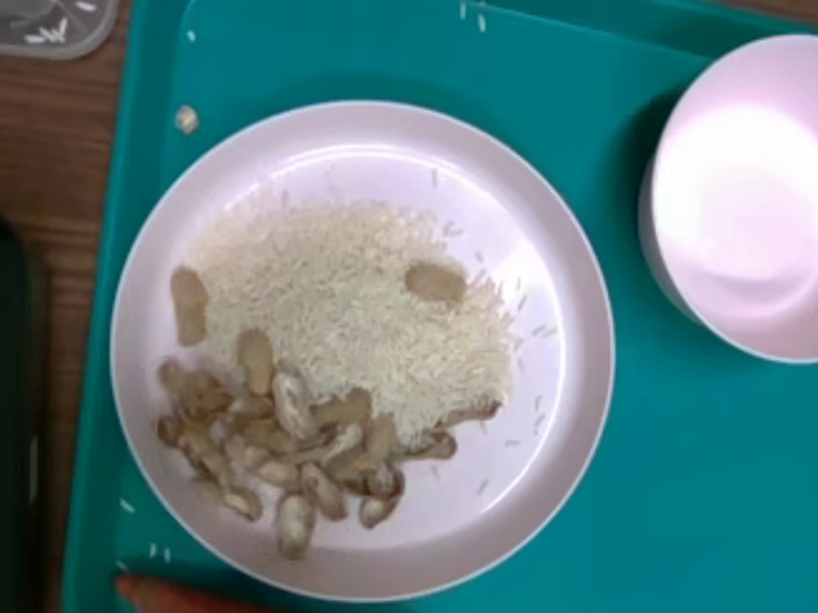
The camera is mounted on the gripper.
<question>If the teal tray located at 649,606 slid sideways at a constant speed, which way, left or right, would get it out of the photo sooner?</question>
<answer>right</answer>
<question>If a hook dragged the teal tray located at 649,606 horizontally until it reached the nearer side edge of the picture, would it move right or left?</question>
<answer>right</answer>
